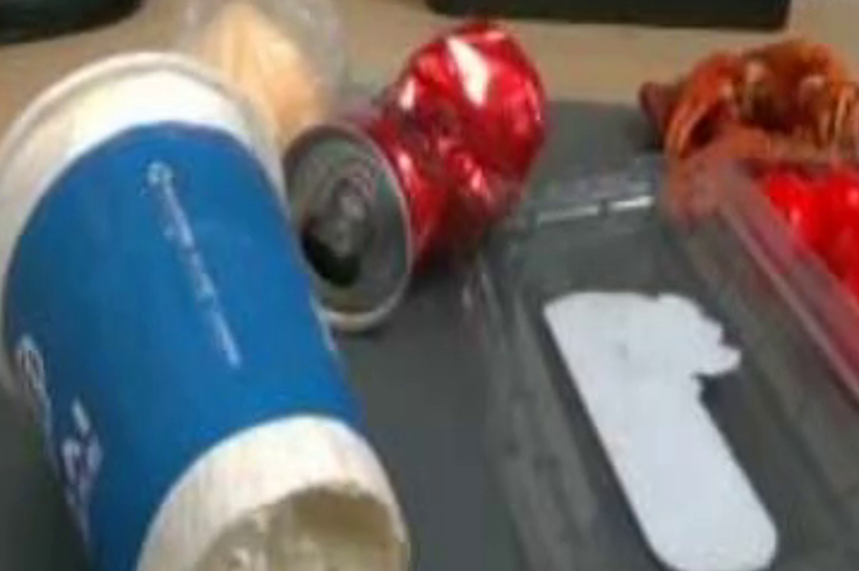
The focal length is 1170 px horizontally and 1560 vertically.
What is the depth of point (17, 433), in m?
0.337
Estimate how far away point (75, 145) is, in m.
0.292
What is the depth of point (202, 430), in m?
0.239
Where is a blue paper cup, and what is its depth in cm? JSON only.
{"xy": [190, 382], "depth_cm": 24.6}
